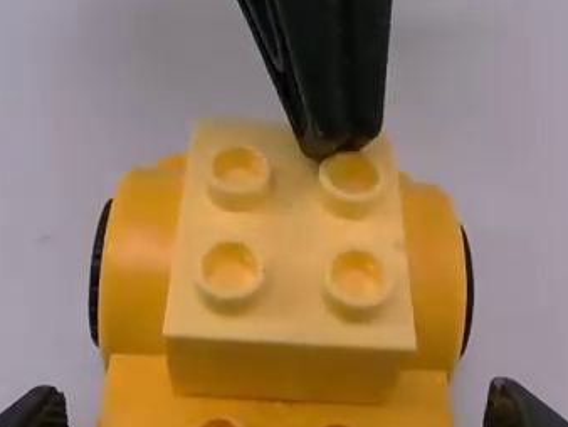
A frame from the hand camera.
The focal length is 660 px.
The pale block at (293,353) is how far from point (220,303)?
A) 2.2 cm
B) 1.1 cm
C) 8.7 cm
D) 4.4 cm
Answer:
B
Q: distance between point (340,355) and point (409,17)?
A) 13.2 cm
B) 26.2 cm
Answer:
A
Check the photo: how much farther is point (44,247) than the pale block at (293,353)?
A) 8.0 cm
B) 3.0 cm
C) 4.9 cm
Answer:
C
